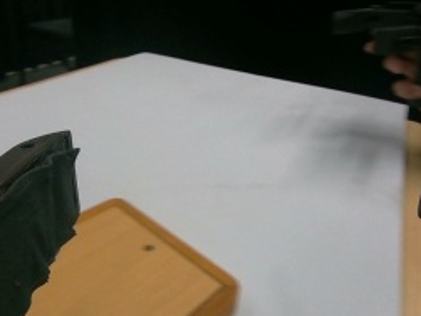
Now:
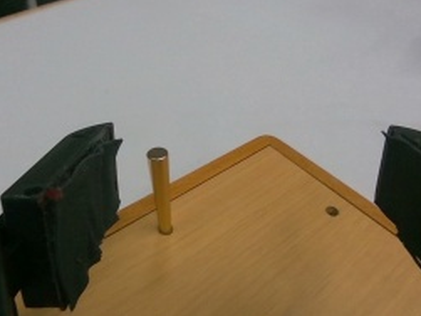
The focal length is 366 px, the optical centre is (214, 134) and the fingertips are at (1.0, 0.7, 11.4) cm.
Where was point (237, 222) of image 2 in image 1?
[72, 260]
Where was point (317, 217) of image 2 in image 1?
[135, 252]
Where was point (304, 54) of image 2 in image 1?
[179, 135]
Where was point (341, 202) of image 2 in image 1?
[157, 241]
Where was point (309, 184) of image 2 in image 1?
[137, 230]
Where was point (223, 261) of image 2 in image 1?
[53, 287]
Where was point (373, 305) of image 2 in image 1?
[155, 307]
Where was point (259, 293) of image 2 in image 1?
[73, 305]
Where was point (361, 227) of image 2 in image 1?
[165, 257]
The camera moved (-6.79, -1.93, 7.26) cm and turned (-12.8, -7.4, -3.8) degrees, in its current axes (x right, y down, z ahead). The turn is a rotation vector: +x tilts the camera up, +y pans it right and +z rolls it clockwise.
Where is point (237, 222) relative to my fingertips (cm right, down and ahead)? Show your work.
In image 1: (72, 260)
Lens distortion: small
Without the rotation = (72, 260) rotated by (12.8, 7.4, 3.8) degrees = (125, 163)
Shift in x = 125 - 237 = -112 px
Pixels from centre = 125 - 214 = -89 px
Depth = (focal length * move right - pixels from centre * move ahead) / shift = (366 * (-6.79) - (-89) * 7.26) / (-112) = (-2485.14 - (-646.14)) / (-112) = -1839 / (-112) = 16.4 cm
Right of the camera = (x - centre x) * depth / focal length = (237 - 214) * 16.4 / 366 = 1.0 cm
Down from the camera = (y - centre y) * depth / focal length = (222 - 134) * 16.4 / 366 = 3.9 cm
From the fingertips = (right, down, depth) - fingertips = (1.0, 3.9, 16.4) - (1.0, 0.7, 11.4) = (0.0, 3.2, 5.0) cm
Is that point where the fingertips would close? no
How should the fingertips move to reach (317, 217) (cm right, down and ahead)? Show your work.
In image 1: (135, 252)
Lens distortion: small
Without the rotation = (135, 252) rotated by (12.8, 7.4, 3.8) degrees = (181, 161)
Shift in x = 181 - 317 = -136 px
Pixels from centre = 181 - 214 = -33 px
Depth = (focal length * move right - pixels from centre * move ahead) / shift = (366 * (-6.79) - (-33) * 7.26) / (-136) = (-2485.14 - (-239.58)) / (-136) = -2245.56 / (-136) = 16.5 cm
Right of the camera = (x - centre x) * depth / focal length = (317 - 214) * 16.5 / 366 = 4.6 cm
Down from the camera = (y - centre y) * depth / focal length = (217 - 134) * 16.5 / 366 = 3.7 cm
From the fingertips = (right, down, depth) - fingertips = (4.6, 3.7, 16.5) - (1.0, 0.7, 11.4) = (3.6, 3.0, 5.1) cm
Is that point where the fingertips would close? no
